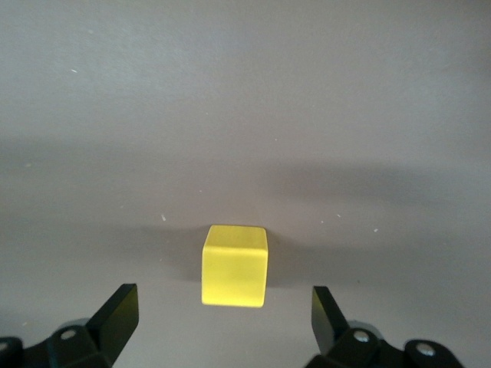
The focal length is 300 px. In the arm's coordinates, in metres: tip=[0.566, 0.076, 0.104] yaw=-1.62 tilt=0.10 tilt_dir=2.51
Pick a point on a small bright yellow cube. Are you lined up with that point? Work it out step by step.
Small bright yellow cube: pixel (234, 271)
Where the gripper would land: (236, 247)
Offset right in the image ≈ -0.002 m
Offset up in the image ≈ -0.018 m
Image right, in the arm's axes = (cos(yaw), sin(yaw)) = (cos(-1.62), sin(-1.62)) = (-0.049, -0.999)
Image up, in the arm's axes = (-sin(yaw), cos(yaw)) = (0.999, -0.049)
Move = offset right × image right + offset up × image up = -0.002 × (-0.049, -0.999) + (-0.018) × (0.999, -0.049) = (-0.018, 0.003) m
Target = tip + move = (0.566, 0.076) + (-0.018, 0.003) = (0.548, 0.079) m
Length of the move = √((-0.018)² + 0.003²) = 0.018 m
Lined up (within 0.02 m)? 0.018 < 0.02, so yes
